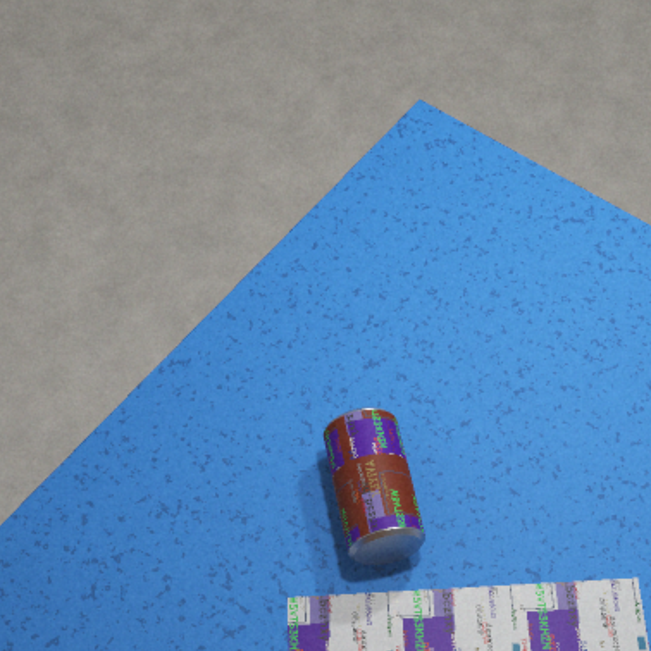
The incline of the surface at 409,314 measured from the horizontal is 0°.
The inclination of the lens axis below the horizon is 56°.
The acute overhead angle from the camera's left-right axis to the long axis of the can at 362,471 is 80°.
